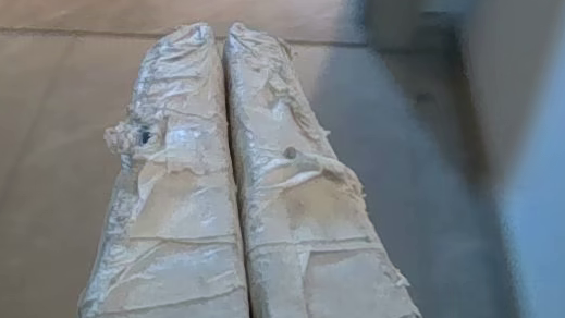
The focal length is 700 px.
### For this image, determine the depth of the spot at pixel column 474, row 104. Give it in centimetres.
about 112.0 centimetres

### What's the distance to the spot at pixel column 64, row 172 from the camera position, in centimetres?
about 105.5 centimetres

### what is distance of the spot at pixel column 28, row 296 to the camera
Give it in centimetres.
about 91.0 centimetres

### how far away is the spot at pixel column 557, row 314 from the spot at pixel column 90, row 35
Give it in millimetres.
about 899 millimetres

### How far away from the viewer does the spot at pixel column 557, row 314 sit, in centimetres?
about 77.7 centimetres

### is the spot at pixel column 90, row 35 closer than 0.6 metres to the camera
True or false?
false

